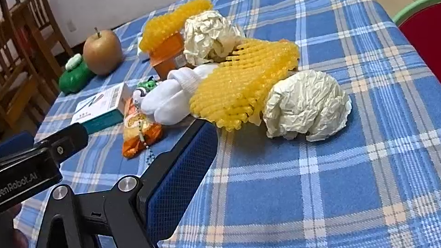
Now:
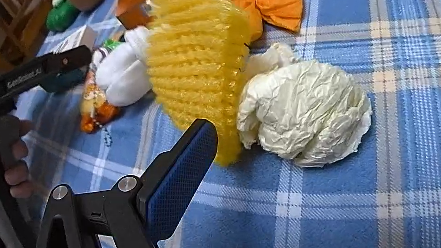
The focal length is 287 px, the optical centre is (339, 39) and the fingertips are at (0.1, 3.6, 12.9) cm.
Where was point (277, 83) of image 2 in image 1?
[292, 83]
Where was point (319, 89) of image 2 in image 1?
[317, 84]
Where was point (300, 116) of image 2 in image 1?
[308, 101]
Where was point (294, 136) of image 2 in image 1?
[306, 114]
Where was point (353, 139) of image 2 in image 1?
[343, 117]
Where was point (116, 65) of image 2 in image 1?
[161, 95]
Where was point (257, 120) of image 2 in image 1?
[280, 110]
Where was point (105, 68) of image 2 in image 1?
[150, 98]
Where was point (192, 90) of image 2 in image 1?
[234, 99]
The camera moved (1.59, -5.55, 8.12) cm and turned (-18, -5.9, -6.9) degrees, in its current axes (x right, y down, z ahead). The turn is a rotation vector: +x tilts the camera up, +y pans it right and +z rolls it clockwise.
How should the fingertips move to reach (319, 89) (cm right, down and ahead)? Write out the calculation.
Match in image 1: (317, 84)
Lens distortion: small
With the camera's turn undone = (317, 84) rotated by (18, 5.9, 6.9) degrees = (347, -8)
Disparity in y = -8 − 89 = -97 px
Pixels from centre = -8 − 39 = -47 px
Depth = (focal length × move down − pixels from centre × move ahead) / disparity = (287 × (-5.55) − (-47) × 8.12) / (-97) = (-1592.85 − (-381.64)) / (-97) = -1211.21 / (-97) = 12.5 cm
Right of the camera = (x − centre x) × depth / focal length = (319 − 339) × 12.5 / 287 = -0.9 cm
Down from the camera = (y − centre y) × depth / focal length = (89 − 39) × 12.5 / 287 = 2.2 cm
Offset = (right, down, depth) − fingertips = (-0.9, 2.2, 12.5) − (0.1, 3.6, 12.9) = (-1.0, -1.4, -0.4) cm
If I closed now, would that point be between the fingertips? maybe
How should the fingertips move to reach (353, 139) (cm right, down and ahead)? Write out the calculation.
Match in image 1: (343, 117)
Lens distortion: small
With the camera's turn undone = (343, 117) rotated by (18, 5.9, 6.9) degrees = (368, 27)
Disparity in y = 27 − 139 = -112 px
Pixels from centre = 27 − 39 = -12 px
Depth = (focal length × move down − pixels from centre × move ahead) / disparity = (287 × (-5.55) − (-12) × 8.12) / (-112) = (-1592.85 − (-97.44)) / (-112) = -1495.41 / (-112) = 13.4 cm
Right of the camera ≈ 0.7 cm
Down from the camera ≈ 4.9 cm
Offset = (right, down, depth) − fingertips = (0.7, 4.9, 13.4) − (0.1, 3.6, 12.9) = (0.6, 1.3, 0.5) cm
If I closed now, would that point be between the fingertips? maybe
